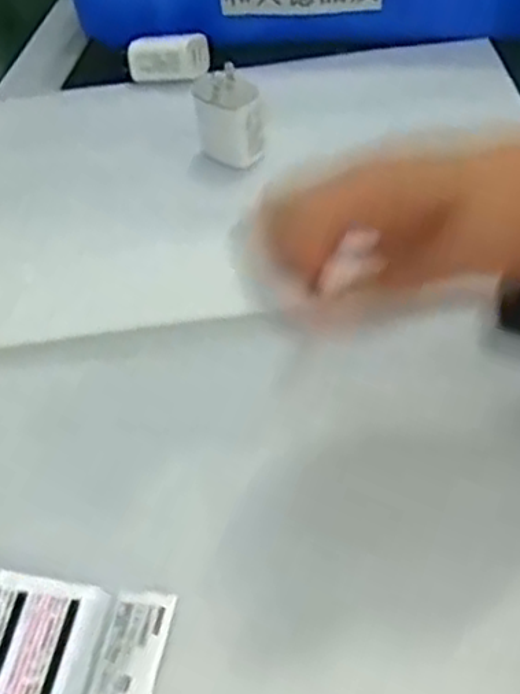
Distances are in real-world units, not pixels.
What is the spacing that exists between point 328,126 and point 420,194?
30.0cm

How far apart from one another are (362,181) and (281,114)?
11.61 inches

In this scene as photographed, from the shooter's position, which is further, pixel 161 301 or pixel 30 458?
pixel 161 301

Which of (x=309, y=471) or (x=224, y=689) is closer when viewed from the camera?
(x=224, y=689)

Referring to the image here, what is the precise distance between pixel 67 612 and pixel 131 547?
3.5cm

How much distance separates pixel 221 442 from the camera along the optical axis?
16.44 inches

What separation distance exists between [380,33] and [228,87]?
173 millimetres

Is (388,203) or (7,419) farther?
(7,419)

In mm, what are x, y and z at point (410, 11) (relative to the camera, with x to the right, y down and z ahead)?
(110, -244, 631)

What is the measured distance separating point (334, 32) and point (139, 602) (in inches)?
17.40

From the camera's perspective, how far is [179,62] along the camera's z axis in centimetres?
62.2

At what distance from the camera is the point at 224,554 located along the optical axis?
0.389 metres

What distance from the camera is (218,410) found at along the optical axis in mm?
424

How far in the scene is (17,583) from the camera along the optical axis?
0.390m

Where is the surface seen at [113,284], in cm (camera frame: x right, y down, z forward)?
(-8.1, -3.5, 50.2)

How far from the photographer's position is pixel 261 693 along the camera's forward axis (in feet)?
1.179

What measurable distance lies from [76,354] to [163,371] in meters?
0.051

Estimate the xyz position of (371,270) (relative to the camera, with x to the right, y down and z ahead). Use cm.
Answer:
(3.9, -2.7, 32.0)

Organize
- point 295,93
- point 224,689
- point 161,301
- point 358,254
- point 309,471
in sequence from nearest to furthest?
point 358,254, point 224,689, point 309,471, point 161,301, point 295,93

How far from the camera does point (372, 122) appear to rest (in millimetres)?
611

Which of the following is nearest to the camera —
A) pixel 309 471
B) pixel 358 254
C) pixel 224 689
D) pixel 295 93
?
pixel 358 254

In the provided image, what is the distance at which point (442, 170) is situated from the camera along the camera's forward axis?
0.329 meters

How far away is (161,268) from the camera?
1.666ft
